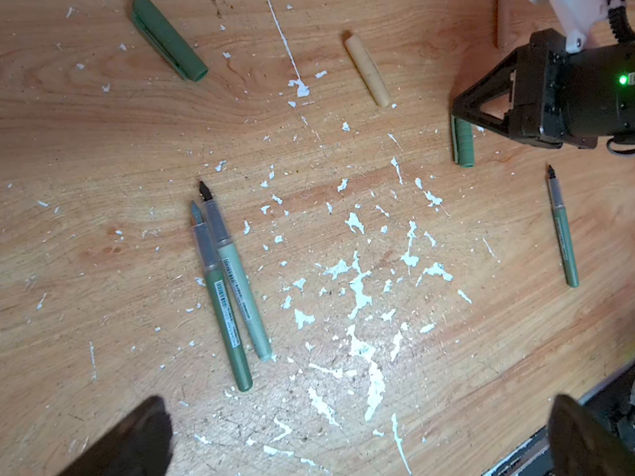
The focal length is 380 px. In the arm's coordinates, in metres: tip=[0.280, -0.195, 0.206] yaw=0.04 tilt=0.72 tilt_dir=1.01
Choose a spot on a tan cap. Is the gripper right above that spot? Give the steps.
Tan cap: pixel (368, 70)
Where the gripper would land: (235, 308)
Gap right in the picture ≈ 0.100 m
Gap up in the picture ≈ 0.171 m
Picture right, in the arm's axes = (cos(yaw), sin(yaw)) = (cos(0.04), sin(0.04)) = (0.999, 0.040)
Picture up, in the arm's axes = (-sin(yaw), cos(yaw)) = (-0.040, 0.999)
Move = gap right × picture right + gap up × picture up = 0.100 × (0.999, 0.040) + 0.171 × (-0.040, 0.999) = (0.093, 0.175) m
Goal = tip + move = (0.280, -0.195) + (0.093, 0.175) = (0.373, -0.020) m
Distance to move = √(0.093² + 0.175²) = 0.198 m
Lined up (within 0.02 m)? 0.198 ≥ 0.02, so no
